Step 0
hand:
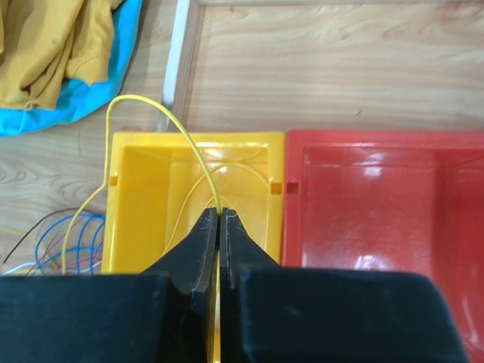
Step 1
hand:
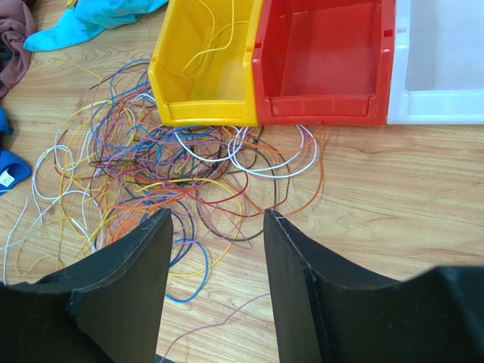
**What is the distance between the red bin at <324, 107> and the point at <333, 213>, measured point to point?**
Roughly 10.1 centimetres.

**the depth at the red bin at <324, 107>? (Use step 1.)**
Looks like 31.5 centimetres.

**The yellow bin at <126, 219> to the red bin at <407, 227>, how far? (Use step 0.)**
Around 20.5 centimetres.

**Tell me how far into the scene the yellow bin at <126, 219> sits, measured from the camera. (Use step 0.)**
The depth is 22.7 centimetres.

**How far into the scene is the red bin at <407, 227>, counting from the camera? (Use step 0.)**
24.8 centimetres from the camera.

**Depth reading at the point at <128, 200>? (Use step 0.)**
Looks like 22.8 centimetres.

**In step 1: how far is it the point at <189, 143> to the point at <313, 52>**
Looks like 18.2 centimetres.

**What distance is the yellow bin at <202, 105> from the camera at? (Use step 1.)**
35.7 centimetres or so.

